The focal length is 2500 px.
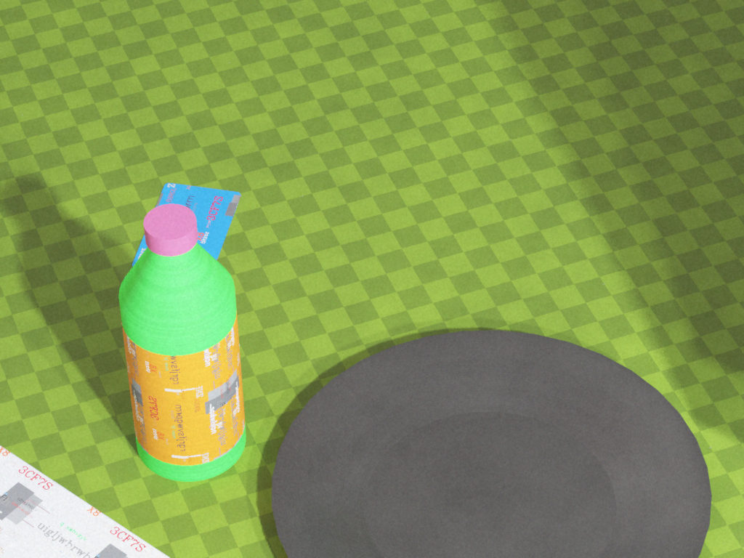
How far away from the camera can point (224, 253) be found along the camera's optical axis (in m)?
1.67

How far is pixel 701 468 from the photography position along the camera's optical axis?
1498 millimetres

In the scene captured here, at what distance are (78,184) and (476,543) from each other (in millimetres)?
419

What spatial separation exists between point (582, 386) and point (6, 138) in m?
0.47

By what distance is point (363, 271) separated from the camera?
5.422 ft

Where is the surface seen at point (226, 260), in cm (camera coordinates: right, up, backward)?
(-9.7, 1.2, -166.2)

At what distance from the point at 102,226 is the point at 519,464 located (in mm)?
351

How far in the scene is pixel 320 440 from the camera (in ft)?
5.00

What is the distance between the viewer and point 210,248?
5.477 feet

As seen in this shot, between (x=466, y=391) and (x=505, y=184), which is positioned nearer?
(x=466, y=391)

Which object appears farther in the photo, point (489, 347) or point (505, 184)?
point (505, 184)

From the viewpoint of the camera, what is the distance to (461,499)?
59.21 inches

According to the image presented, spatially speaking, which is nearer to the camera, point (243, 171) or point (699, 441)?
point (699, 441)

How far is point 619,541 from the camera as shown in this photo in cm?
147.6

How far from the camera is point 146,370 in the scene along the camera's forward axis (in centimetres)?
146.2

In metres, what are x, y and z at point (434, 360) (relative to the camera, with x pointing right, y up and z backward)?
(0.039, -0.051, -1.572)

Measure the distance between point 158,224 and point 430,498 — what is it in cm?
24.3
